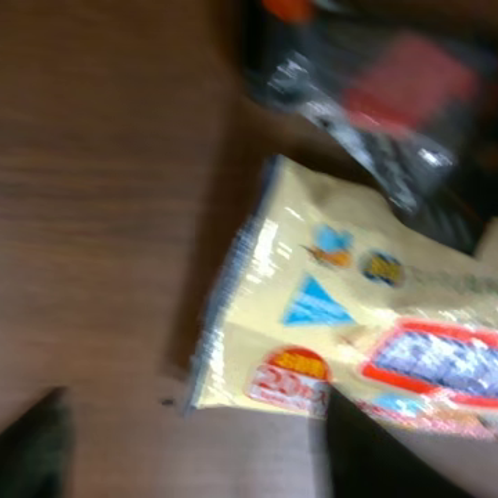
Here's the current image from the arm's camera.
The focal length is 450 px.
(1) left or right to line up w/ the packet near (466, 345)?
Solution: right
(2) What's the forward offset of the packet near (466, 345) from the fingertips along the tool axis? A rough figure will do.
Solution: 8 cm
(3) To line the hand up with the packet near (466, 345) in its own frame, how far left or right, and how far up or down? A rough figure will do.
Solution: right by 12 cm, then down by 5 cm
